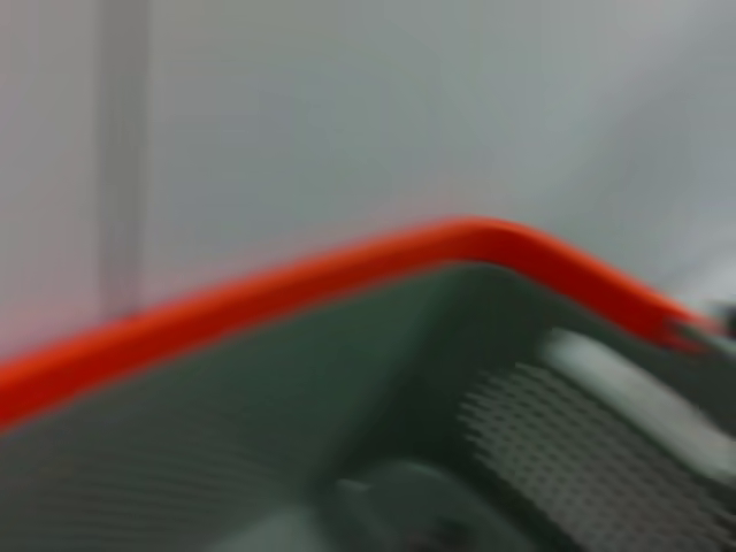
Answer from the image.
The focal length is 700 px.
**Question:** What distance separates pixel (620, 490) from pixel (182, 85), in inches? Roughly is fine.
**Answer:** Roughly 12 inches.

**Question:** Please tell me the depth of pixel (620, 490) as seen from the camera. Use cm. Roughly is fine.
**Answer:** Roughly 39 centimeters.

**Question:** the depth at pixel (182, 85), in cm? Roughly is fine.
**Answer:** Roughly 24 centimeters.

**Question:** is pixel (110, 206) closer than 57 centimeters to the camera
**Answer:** Yes.

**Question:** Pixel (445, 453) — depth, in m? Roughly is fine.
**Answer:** Roughly 0.47 meters.

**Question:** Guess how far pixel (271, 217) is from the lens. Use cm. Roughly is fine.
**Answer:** Roughly 30 centimeters.

